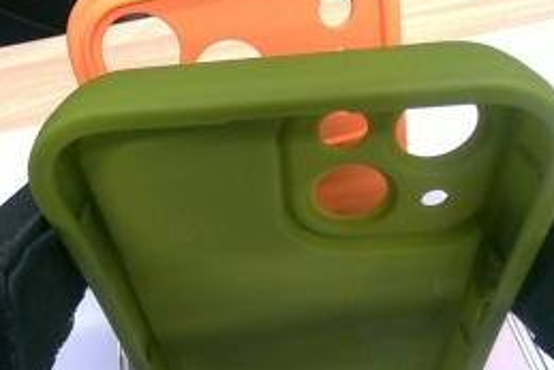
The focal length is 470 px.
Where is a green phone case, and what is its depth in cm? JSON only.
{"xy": [296, 261], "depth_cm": 8.5}
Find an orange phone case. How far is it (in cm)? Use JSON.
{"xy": [242, 1], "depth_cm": 10.0}
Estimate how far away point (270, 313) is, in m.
0.093
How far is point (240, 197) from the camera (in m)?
0.077
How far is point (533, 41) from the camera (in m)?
0.254
